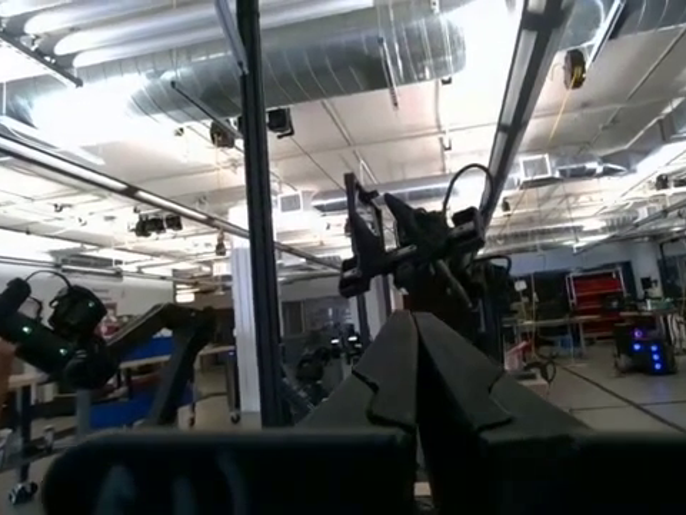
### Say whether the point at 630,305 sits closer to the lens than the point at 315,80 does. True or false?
false

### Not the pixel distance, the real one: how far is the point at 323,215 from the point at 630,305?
The distance is about 390 cm.

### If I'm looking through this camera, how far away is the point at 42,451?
Approximately 397 cm.

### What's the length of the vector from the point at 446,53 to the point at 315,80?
Estimated: 76 cm.

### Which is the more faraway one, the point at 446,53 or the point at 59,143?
It's the point at 59,143.

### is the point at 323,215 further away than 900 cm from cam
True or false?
false

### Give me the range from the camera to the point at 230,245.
598 cm or so.

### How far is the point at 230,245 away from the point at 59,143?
Just about 290 cm.

